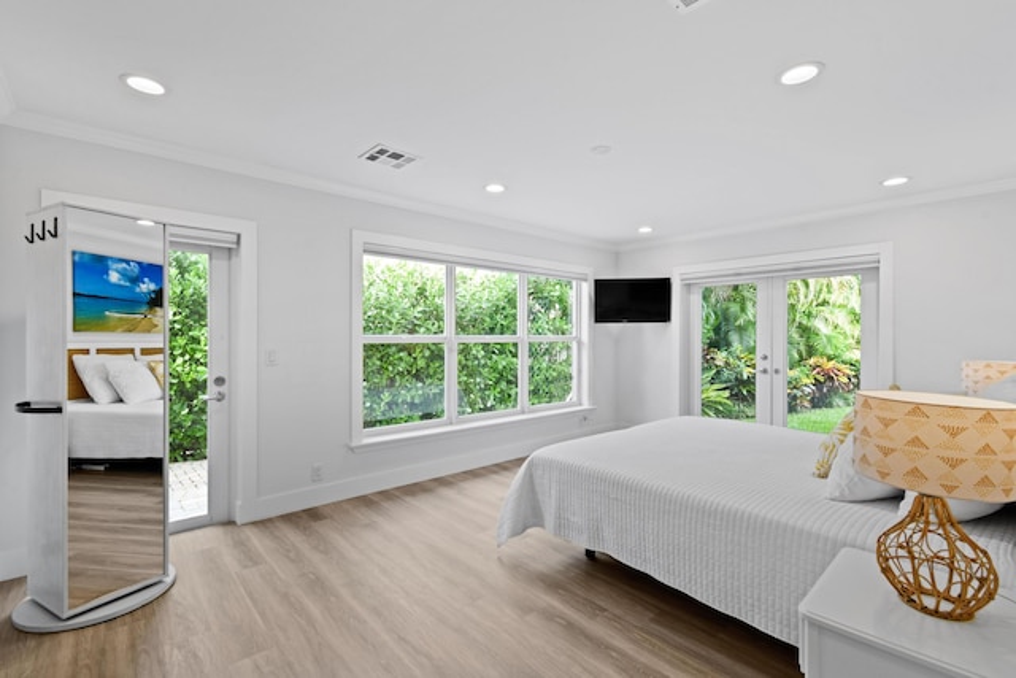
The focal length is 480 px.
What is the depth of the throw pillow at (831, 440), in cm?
227.1
